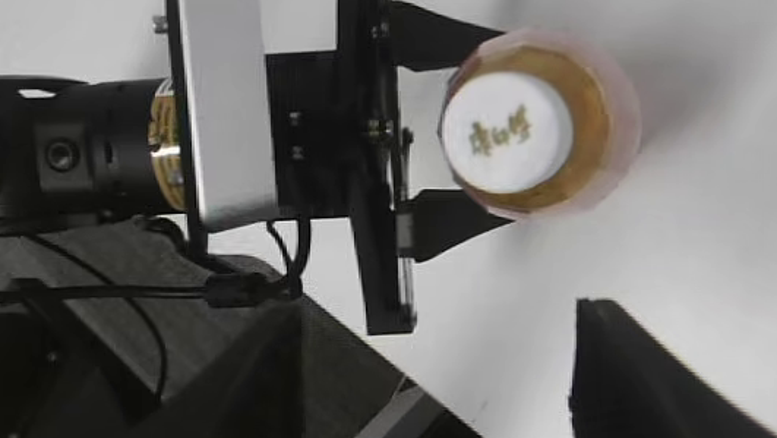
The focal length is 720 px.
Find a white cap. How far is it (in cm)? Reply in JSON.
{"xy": [508, 129], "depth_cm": 18.8}
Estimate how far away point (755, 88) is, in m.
0.35
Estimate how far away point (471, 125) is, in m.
0.19
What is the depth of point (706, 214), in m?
0.36
